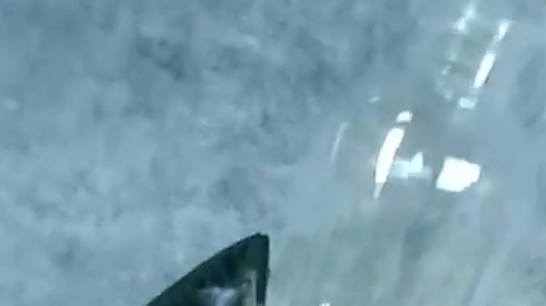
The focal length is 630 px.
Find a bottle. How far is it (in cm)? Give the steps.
Position in the image: (373, 302)
Endpoints: (328, 229), (490, 303)
Size in the image = sqrt((490 - 328)^2 + (303 - 229)^2) = 178 px
Real size ≈ 4.3 cm
Depth = focal length * real size / size in the image = 630 * 4.3 / 178 = 15.2 cm
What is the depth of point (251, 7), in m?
0.123
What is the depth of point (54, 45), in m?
0.128
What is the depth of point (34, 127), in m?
0.136
